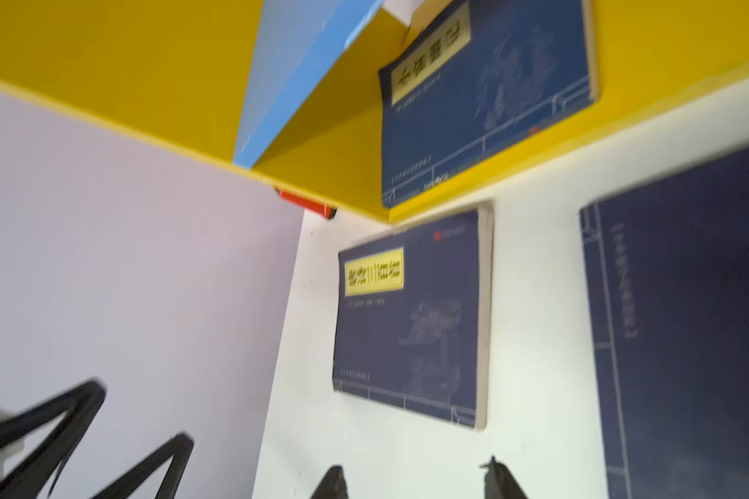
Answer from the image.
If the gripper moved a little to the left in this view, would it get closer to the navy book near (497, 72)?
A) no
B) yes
A
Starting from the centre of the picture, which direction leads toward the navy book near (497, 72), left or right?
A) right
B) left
A
